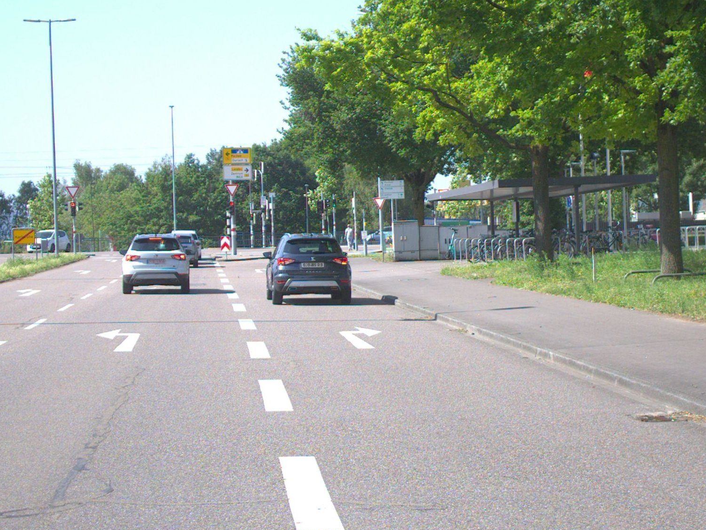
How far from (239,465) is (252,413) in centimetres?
302

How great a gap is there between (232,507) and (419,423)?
4198 millimetres

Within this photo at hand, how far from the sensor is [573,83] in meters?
33.7

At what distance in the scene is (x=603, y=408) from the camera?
14.1 metres

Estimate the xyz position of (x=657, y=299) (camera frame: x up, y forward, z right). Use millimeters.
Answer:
(-569, 26839, 5070)

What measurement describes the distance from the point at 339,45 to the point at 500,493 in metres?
34.4

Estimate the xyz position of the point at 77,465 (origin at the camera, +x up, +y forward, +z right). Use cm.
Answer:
(-133, 1077, -183)

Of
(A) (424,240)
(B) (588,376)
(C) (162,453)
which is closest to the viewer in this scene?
(C) (162,453)

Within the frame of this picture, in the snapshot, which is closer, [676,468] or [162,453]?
[676,468]

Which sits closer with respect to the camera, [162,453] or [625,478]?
[625,478]

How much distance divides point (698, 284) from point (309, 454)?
64.3 ft

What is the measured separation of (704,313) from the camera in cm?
2392

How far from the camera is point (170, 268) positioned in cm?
4071

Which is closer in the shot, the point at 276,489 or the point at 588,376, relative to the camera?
the point at 276,489

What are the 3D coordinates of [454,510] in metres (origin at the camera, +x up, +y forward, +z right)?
(-1.35, 8.97, 0.56)

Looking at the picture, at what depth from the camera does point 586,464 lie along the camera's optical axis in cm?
1070

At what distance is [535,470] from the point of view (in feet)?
34.2

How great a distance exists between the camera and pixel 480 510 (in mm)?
9037

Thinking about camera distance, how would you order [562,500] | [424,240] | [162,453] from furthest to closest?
[424,240], [162,453], [562,500]

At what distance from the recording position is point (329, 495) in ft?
31.4

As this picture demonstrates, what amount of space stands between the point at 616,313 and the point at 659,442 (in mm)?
13847

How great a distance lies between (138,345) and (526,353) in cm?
548

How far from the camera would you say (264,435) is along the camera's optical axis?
40.7ft
